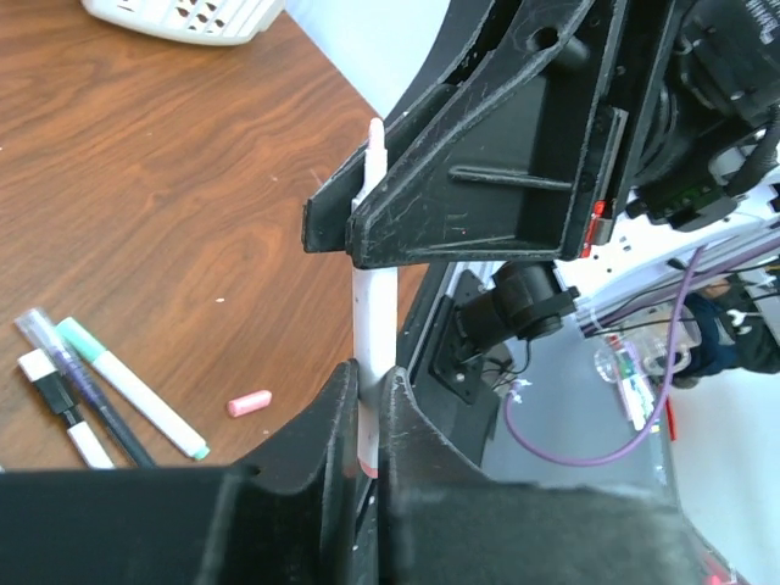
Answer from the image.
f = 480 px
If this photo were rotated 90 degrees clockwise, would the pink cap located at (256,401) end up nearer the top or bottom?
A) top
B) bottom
A
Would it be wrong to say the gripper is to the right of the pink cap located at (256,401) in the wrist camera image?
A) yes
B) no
B
